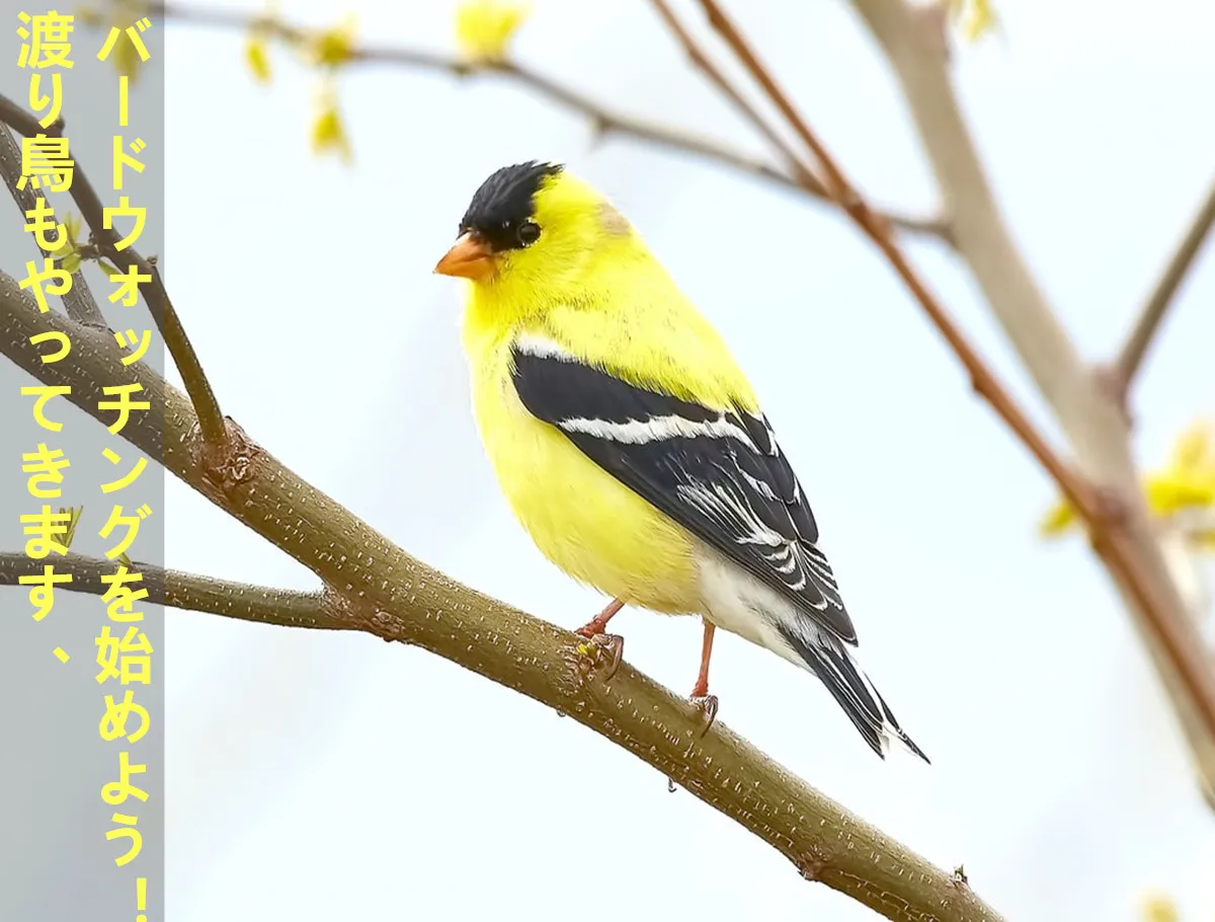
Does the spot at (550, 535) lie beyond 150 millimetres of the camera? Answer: yes
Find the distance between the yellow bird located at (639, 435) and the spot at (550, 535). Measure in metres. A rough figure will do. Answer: about 0.02 metres
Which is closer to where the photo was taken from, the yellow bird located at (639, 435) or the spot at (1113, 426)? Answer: the spot at (1113, 426)
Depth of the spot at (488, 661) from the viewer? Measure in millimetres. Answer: about 284 millimetres
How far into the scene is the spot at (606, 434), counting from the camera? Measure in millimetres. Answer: about 358 millimetres
